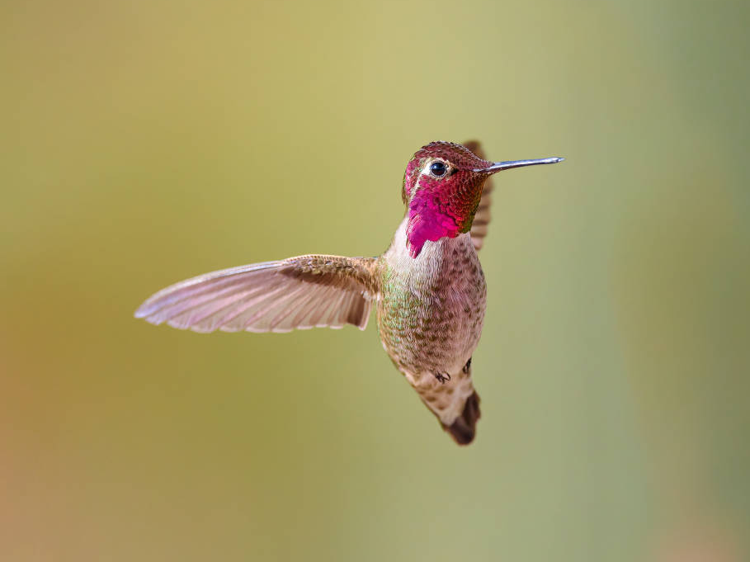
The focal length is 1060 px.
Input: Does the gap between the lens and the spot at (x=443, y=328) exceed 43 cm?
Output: no
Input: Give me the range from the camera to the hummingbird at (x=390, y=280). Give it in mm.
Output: 210 mm
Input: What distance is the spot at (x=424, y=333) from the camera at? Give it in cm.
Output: 20.4 cm
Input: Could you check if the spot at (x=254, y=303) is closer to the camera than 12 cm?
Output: no
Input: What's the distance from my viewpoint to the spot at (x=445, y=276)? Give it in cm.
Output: 20.1 cm
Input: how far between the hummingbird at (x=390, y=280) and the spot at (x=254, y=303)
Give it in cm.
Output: 3.9 cm
